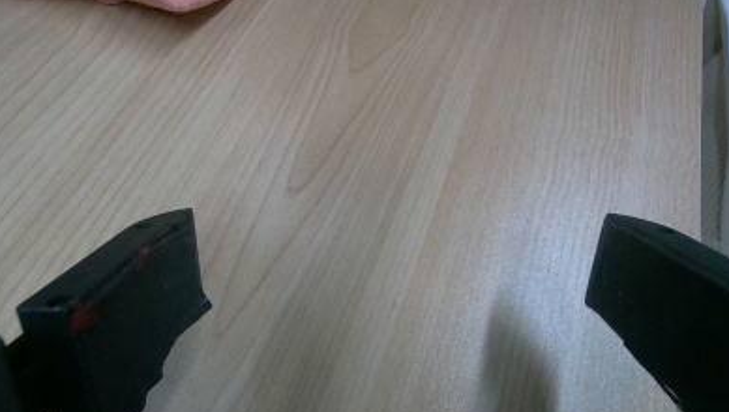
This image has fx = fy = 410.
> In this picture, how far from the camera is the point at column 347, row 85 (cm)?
16.0 cm or so.
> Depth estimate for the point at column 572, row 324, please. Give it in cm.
11.4 cm from the camera.
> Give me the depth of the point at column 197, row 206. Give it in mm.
The camera is 135 mm from the point at column 197, row 206.
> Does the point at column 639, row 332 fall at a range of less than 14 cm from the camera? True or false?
true
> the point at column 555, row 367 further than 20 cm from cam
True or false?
false
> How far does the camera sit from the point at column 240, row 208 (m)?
Estimated at 0.134 m.
